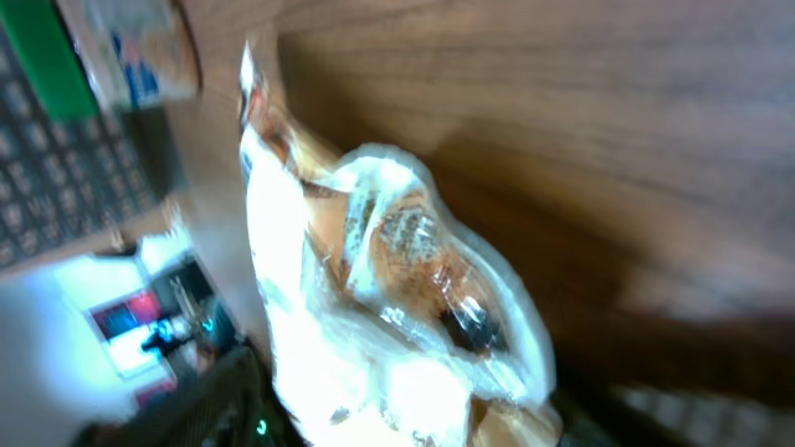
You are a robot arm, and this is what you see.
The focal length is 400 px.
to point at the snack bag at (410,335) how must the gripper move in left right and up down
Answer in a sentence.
4 millimetres right and 10 millimetres up should do it.
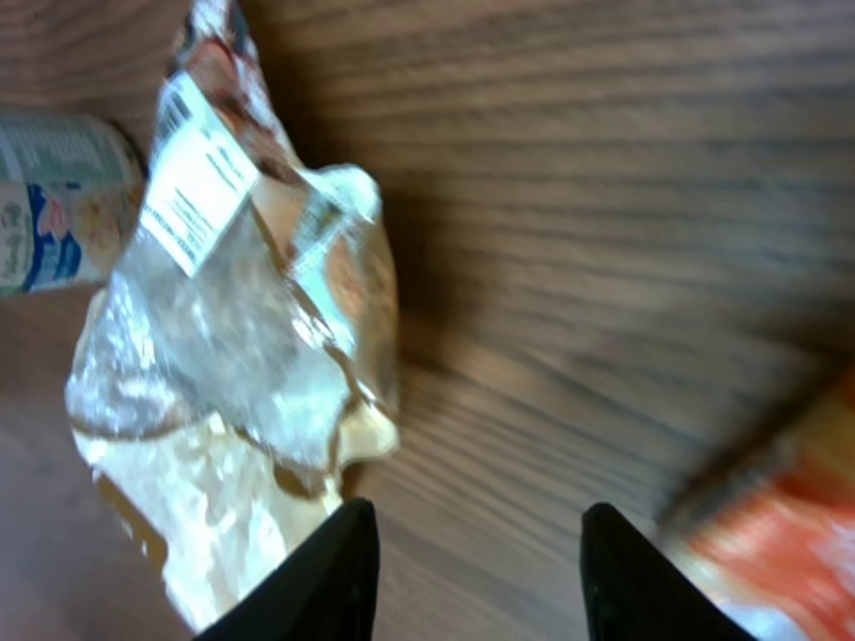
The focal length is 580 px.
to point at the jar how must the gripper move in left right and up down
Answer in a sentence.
153 millimetres left and 32 millimetres up should do it.
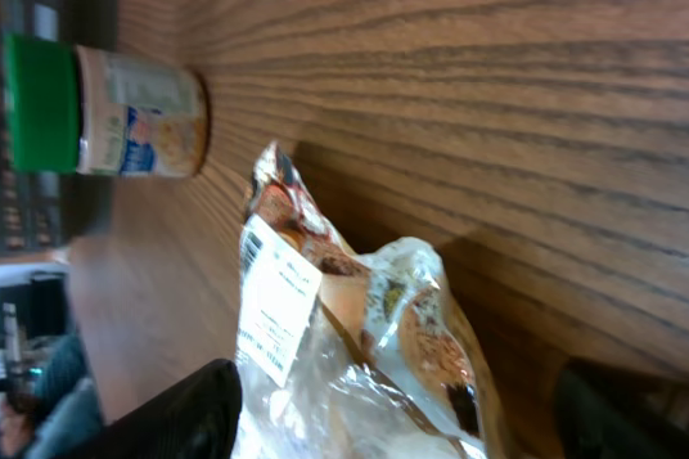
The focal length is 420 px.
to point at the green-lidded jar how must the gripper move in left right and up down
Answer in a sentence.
146 millimetres left and 41 millimetres up should do it.
